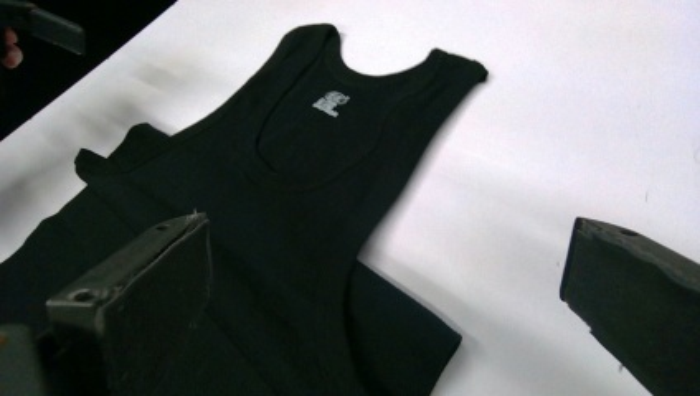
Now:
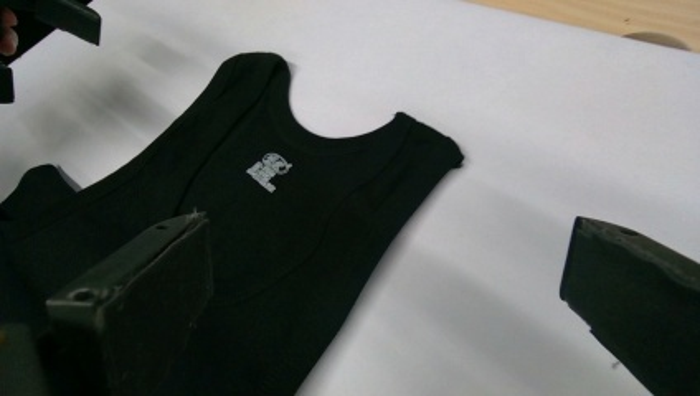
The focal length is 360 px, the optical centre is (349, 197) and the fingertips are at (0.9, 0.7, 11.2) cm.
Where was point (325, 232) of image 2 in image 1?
[382, 135]
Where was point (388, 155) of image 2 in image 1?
[427, 79]
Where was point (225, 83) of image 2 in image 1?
[288, 49]
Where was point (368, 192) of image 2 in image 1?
[414, 104]
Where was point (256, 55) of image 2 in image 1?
[312, 26]
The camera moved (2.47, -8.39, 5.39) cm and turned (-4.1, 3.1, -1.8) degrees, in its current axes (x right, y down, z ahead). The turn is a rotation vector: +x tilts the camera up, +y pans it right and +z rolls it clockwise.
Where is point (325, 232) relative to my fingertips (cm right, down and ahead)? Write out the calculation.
Same point in image 1: (382, 135)
Lens distortion: small
Without the rotation = (382, 135) rotated by (4.1, -3.1, 1.8) degrees = (365, 109)
Parallax in y = 109 - 232 = -123 px
Pixels from centre = 109 - 197 = -88 px
Depth = (focal length * move down - pixels from centre * move ahead) / parallax = (360 * (-8.39) - (-88) * 5.39) / (-123) = (-3020.4 - (-474.32)) / (-123) = -2546.08 / (-123) = 20.7 cm
Right of the camera = (x - centre x) * depth / focal length = (325 - 349) * 20.7 / 360 = -1.4 cm
Down from the camera = (y - centre y) * depth / focal length = (232 - 197) * 20.7 / 360 = 2.0 cm
Offset = (right, down, depth) - fingertips = (-1.4, 2.0, 20.7) - (0.9, 0.7, 11.2) = (-2.3, 1.3, 9.5) cm
Between the fingers? no
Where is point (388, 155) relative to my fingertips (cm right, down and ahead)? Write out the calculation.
Same point in image 1: (427, 79)
Lens distortion: small
Without the rotation = (427, 79) rotated by (4.1, -3.1, 1.8) degrees = (413, 53)
Parallax in y = 53 - 155 = -102 px
Pixels from centre = 53 - 197 = -144 px
Depth = (focal length * move down - pixels from centre * move ahead) / parallax = (360 * (-8.39) - (-144) * 5.39) / (-102) = (-3020.4 - (-776.16)) / (-102) = -2244.24 / (-102) = 22.0 cm
Right of the camera = (x - centre x) * depth / focal length = (388 - 349) * 22.0 / 360 = 2.4 cm
Down from the camera = (y - centre y) * depth / focal length = (155 - 197) * 22.0 / 360 = -2.6 cm
Offset = (right, down, depth) - fingertips = (2.4, -2.6, 22.0) - (0.9, 0.7, 11.2) = (1.5, -3.3, 10.8) cm
Between the fingers? no
